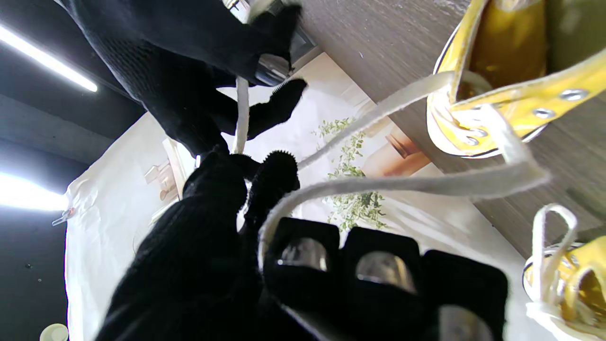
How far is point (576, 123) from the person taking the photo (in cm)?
15.1

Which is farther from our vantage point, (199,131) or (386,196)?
(386,196)

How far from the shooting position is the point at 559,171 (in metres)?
0.190

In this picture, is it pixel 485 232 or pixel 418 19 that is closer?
pixel 418 19

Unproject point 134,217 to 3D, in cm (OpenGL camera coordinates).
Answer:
(-48.2, -10.0, -78.0)

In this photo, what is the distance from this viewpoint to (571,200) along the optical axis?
0.649 ft

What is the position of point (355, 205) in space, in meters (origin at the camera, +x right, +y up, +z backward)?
(0.120, -0.042, -0.497)

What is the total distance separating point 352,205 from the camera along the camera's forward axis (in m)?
0.501

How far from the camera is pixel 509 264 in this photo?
0.358 metres

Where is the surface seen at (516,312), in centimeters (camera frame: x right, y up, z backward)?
(29.8, -17.1, -34.0)

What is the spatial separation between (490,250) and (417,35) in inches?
12.55

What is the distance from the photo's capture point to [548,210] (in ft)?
0.730

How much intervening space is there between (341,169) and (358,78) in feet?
0.633

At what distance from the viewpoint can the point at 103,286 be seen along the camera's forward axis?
29.39 inches

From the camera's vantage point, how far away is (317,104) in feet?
1.994

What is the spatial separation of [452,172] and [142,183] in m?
0.830

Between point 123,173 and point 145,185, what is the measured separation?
148 millimetres

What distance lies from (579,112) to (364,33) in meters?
0.289

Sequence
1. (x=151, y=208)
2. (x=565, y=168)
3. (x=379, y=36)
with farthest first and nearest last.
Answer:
(x=151, y=208)
(x=379, y=36)
(x=565, y=168)

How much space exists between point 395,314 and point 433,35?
0.251 metres

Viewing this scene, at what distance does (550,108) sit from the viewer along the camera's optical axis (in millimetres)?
115

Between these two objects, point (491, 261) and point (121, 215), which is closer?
point (491, 261)

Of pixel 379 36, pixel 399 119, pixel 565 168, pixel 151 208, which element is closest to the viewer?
pixel 565 168
